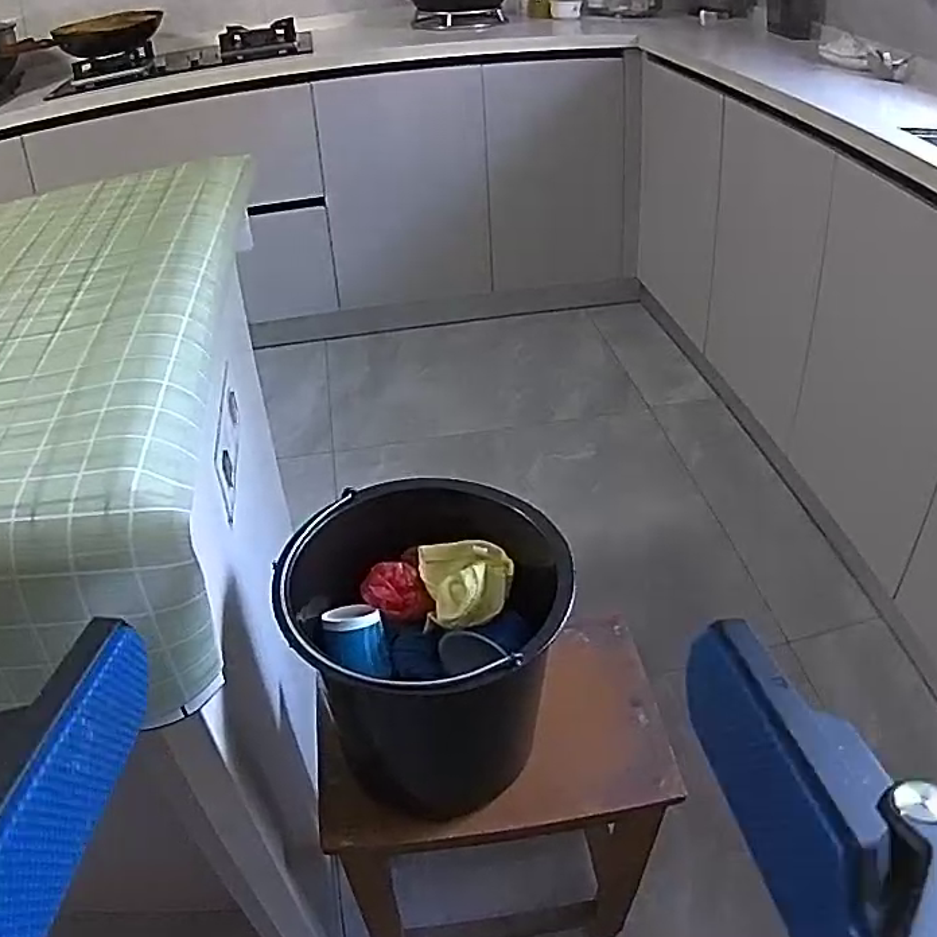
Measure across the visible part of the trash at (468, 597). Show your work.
Physical size ≈ 8.0 cm
Endpoints: (461, 541), (473, 629)
Size in pixels = √((473 - 461)² + (629 - 541)²) = 89 px
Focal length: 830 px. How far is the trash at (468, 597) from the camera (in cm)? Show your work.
Depth = focal length · physical size / size in pixels = 830 · 8.0 / 89 = 74.6 cm
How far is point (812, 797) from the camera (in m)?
0.072
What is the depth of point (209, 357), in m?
0.581
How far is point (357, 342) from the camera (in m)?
2.243
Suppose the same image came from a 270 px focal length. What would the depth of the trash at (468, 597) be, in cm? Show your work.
Depth = focal length · physical size / size in pixels = 270 · 8.0 / 89 = 24.3 cm
